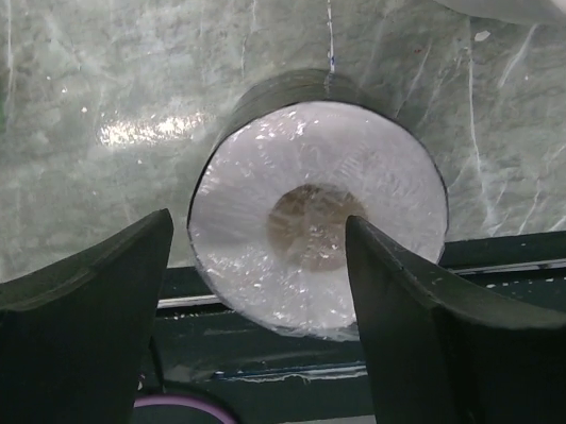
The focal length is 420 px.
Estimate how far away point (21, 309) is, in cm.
6.3
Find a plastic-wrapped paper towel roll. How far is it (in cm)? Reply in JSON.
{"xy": [303, 158], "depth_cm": 15.0}
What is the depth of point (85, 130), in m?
0.255
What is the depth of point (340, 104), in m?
0.144
